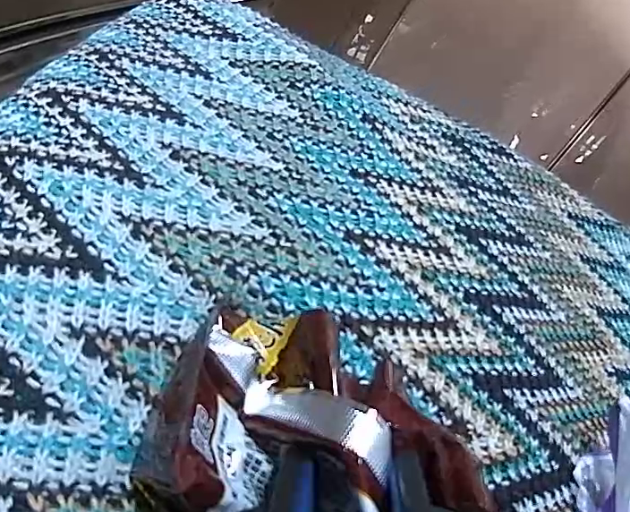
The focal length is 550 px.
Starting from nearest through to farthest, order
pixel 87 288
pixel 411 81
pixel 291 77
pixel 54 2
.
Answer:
pixel 87 288 < pixel 291 77 < pixel 54 2 < pixel 411 81

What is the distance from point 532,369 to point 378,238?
78 millimetres

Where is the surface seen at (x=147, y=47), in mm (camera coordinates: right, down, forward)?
(-76, -95, 229)

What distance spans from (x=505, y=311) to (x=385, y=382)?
10.1 centimetres

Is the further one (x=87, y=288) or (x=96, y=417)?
(x=87, y=288)

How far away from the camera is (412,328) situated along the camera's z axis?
0.178 metres

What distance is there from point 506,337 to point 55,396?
0.527ft

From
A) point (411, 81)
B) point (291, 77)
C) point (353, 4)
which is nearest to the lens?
point (291, 77)

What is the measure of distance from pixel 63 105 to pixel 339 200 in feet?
0.360

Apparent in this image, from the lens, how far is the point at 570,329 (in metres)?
0.228

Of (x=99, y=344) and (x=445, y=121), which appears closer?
(x=99, y=344)

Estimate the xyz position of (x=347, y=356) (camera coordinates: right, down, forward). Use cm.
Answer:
(0.9, 2.9, 15.5)

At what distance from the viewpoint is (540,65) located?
39.80 inches

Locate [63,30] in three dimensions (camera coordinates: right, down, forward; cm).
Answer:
(-16.6, -15.1, 31.3)

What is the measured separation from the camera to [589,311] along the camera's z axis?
248 millimetres

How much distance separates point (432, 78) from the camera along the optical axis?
1122mm

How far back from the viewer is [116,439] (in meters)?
0.108

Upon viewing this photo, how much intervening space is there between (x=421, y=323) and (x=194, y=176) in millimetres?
91

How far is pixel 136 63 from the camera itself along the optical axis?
8.55 inches

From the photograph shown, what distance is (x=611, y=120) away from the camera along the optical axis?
993mm

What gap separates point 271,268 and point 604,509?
0.428 ft

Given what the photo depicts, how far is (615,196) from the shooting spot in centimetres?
105.9

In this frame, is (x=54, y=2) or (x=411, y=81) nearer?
(x=54, y=2)
